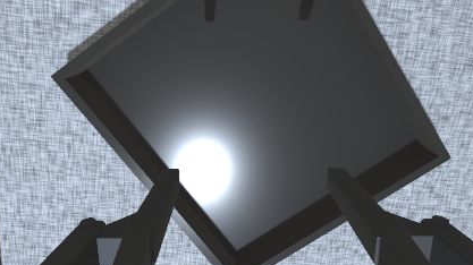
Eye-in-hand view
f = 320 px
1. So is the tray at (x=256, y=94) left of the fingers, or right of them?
Right
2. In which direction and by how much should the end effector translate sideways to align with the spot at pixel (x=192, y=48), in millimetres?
42 millimetres to the left
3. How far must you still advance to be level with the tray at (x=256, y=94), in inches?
5.7 inches
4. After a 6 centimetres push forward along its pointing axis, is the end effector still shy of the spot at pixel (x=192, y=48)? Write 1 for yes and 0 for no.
1
